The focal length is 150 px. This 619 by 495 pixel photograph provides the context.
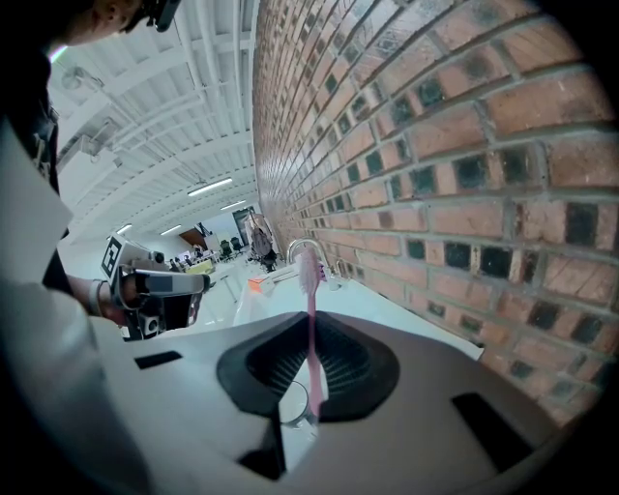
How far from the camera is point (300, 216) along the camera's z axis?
94.3 cm

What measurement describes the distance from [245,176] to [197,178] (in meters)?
1.388

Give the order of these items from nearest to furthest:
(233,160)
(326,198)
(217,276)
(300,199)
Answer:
(326,198), (300,199), (217,276), (233,160)

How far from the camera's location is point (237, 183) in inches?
161.02

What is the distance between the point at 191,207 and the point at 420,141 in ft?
18.649

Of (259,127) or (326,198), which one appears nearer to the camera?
(326,198)

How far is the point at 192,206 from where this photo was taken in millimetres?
3953

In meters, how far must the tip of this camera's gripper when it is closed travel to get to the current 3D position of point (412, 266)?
0.275

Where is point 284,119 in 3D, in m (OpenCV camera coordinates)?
(-0.128, -0.609, 0.583)

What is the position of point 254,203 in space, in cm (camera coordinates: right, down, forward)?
(-190.2, -135.4, 467.6)

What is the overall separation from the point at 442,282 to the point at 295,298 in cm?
60.6

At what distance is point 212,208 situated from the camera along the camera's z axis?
4246mm

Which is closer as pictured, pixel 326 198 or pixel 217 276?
pixel 326 198

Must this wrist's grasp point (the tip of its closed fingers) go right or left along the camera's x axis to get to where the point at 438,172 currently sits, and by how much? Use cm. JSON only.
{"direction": "right", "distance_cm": 19.5}

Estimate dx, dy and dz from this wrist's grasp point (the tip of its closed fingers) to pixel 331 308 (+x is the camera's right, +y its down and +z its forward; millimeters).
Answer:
(83, 191, 406)

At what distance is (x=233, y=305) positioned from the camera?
247.5 centimetres

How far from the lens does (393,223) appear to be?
0.285 metres

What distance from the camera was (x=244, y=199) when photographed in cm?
447.7

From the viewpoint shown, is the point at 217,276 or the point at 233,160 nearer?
the point at 217,276

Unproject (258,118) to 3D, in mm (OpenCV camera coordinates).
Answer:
(-499, -1195, 1097)

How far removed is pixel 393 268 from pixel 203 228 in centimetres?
563.6

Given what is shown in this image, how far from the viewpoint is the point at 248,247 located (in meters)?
4.923

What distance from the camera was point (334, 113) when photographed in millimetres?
301

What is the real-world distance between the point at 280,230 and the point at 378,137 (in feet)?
6.975

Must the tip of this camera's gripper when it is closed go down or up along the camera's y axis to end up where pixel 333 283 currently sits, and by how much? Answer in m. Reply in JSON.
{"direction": "down", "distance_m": 0.114}

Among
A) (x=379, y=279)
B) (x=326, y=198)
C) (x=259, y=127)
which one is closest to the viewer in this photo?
(x=379, y=279)

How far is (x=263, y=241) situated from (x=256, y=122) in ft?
6.181
